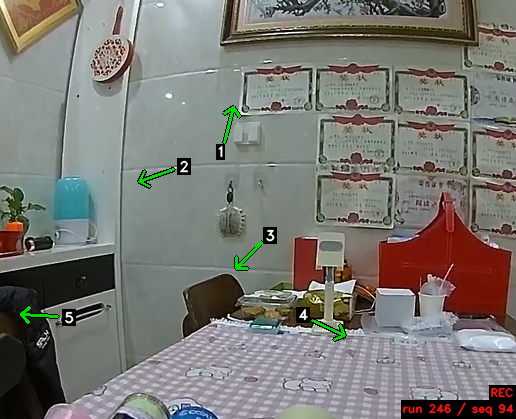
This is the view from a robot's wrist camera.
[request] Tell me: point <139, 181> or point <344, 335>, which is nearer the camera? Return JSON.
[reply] {"value": "point <344, 335>"}
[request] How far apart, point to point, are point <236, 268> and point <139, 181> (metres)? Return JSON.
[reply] {"value_m": 0.56}
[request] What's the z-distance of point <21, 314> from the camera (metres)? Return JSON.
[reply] {"value_m": 1.05}
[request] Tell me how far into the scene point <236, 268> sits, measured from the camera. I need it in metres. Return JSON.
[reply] {"value_m": 1.61}
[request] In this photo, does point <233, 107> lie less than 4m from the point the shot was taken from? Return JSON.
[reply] {"value": true}
